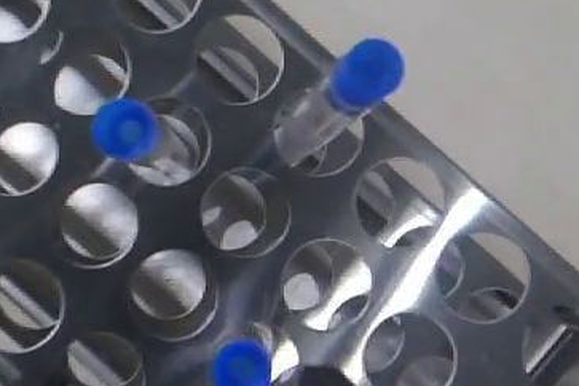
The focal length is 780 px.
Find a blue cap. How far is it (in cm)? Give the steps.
Position in the image: (128, 128)
Opposite edges: (93, 129), (160, 129)
Size in the image = 160 - 93 = 67 px
Physical size ~ 1.3 cm
Distance from the camera = focal length * physical size / size in the image = 780 * 1.3 / 67 = 15.1 cm
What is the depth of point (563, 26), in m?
0.283
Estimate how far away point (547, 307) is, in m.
0.189
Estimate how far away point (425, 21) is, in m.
0.281
